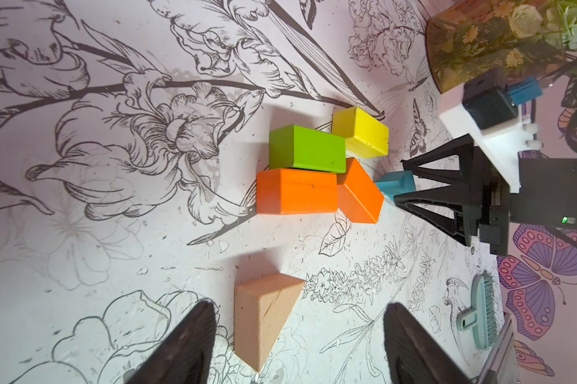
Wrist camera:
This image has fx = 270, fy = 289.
Question: After rotating the photo 90 degrees clockwise, is the skewed orange block seen at (x=360, y=192) higher or lower than the tan wedge?
Answer: lower

Question: If x runs from the photo's left edge rightward, is the skewed orange block seen at (x=360, y=192)'s x minus the tan wedge's x negative?
Answer: no

Question: With a depth crop keeping only points closer than some threshold, which of the yellow block seen at (x=362, y=131) or the tan wedge could be kept while the other is removed?
Answer: the tan wedge

Question: Suppose the image is mirrored top-to-bottom; is the tan wedge then positioned lower in it than the yellow block seen at (x=362, y=131)?
Answer: no

